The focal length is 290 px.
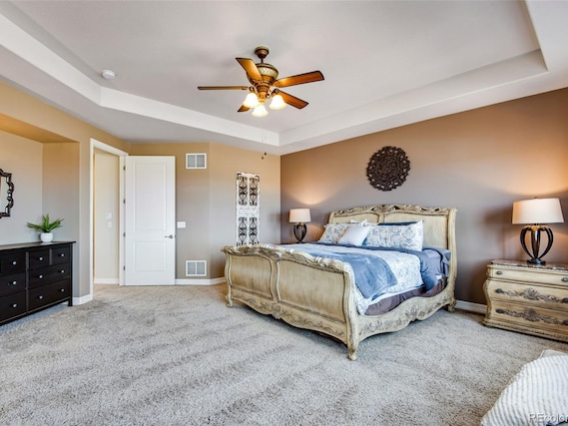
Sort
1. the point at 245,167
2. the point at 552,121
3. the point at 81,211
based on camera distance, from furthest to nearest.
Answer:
the point at 245,167
the point at 81,211
the point at 552,121

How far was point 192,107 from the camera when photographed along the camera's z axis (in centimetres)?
443

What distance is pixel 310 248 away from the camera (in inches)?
153

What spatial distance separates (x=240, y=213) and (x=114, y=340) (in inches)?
136

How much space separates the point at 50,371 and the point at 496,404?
293cm

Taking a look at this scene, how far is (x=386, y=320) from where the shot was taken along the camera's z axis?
113 inches

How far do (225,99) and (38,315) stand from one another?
3693 millimetres

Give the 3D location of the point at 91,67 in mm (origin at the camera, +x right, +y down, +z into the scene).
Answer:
(-2138, -1615, 3191)

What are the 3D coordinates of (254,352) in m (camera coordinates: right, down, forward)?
(-0.27, 1.26, 2.64)

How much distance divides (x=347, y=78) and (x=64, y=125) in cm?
371

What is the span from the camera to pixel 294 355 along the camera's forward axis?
8.50 feet

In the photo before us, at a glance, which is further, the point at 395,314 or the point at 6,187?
the point at 6,187

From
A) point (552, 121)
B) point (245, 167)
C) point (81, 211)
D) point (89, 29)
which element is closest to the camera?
point (89, 29)

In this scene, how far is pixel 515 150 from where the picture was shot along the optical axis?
367cm

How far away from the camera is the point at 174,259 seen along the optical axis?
5332 millimetres

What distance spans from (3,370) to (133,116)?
3167mm

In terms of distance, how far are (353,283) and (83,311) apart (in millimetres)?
3504

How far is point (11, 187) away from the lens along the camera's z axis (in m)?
3.70

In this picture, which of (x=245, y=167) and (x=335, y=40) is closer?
(x=335, y=40)

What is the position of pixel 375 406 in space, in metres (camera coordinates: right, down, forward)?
(0.59, 1.24, 1.92)

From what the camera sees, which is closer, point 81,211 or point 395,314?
point 395,314

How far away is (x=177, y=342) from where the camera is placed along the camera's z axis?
2.82m

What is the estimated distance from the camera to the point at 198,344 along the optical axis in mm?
2786
